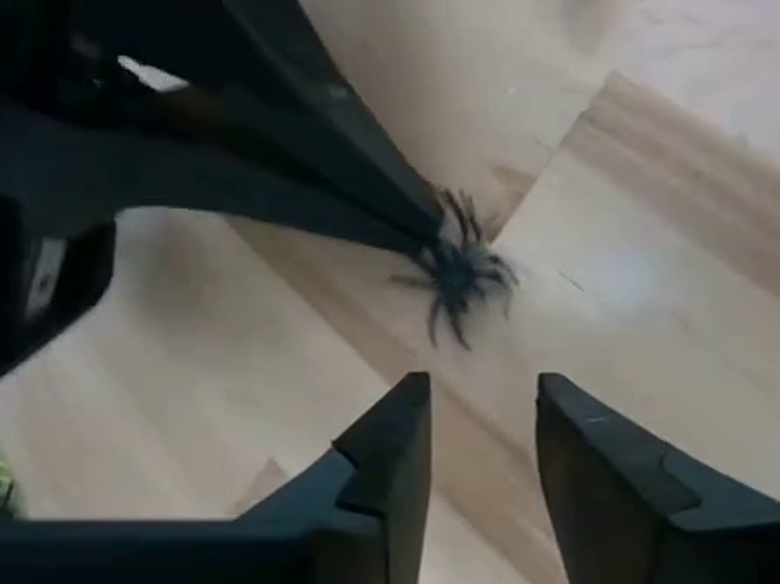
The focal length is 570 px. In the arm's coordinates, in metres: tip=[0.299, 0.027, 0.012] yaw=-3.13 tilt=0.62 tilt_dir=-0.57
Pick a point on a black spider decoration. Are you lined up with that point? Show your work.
Black spider decoration: pixel (461, 273)
Spot straight below the gripper: (529, 390)
Offset right in the image ≈ -0.017 m
Offset up in the image ≈ 0.026 m
Image right, in the arm's axes = (cos(yaw), sin(yaw)) = (cos(-3.13), sin(-3.13)) = (-1.000, -0.012)
Image up, in the arm's axes = (-sin(yaw), cos(yaw)) = (0.012, -1.000)
Move = offset right · image right + offset up · image up = -0.017 · (-1.000, -0.012) + 0.026 · (0.012, -1.000) = (0.017, -0.026) m
New position = tip + move = (0.299, 0.027) + (0.017, -0.026) = (0.316, 0.001) m
Distance to move = √(0.017² + (-0.026)²) = 0.031 m
Lined up (within 0.02 m)? 0.031 ≥ 0.02, so no
